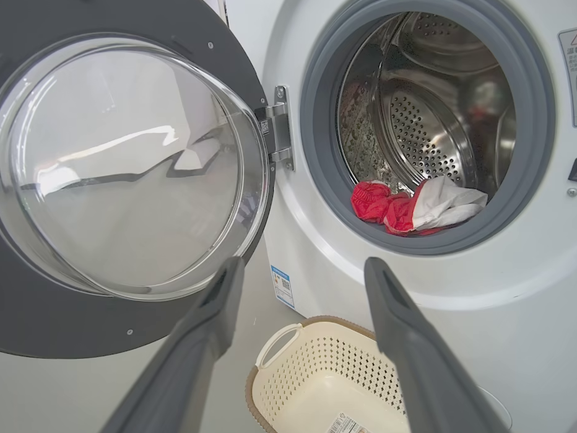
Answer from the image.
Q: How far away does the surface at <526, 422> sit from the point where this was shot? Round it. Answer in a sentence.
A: From the viewpoint of this photo, the surface at <526, 422> is 38 centimetres away.
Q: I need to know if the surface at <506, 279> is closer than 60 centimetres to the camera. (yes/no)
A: Yes
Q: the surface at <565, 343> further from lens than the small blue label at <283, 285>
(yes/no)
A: No
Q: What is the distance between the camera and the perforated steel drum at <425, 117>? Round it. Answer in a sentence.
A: Measured from the camera, the perforated steel drum at <425, 117> is 69 centimetres away.
